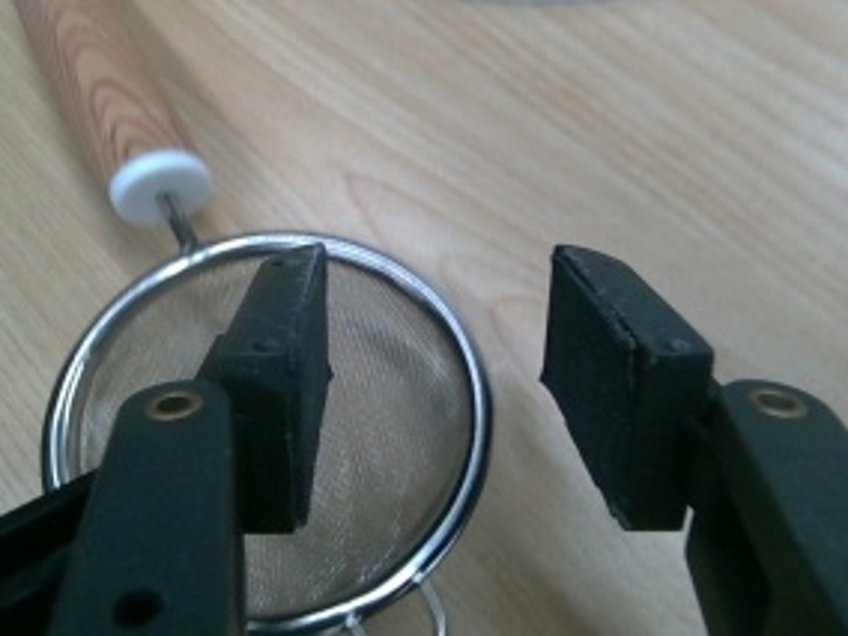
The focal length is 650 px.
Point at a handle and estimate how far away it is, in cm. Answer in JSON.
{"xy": [114, 106], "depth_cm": 13.5}
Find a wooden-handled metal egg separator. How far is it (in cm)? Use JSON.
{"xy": [404, 434], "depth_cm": 12.6}
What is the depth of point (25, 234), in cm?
15.2
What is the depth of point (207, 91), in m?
0.168
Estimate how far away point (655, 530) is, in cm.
7.8
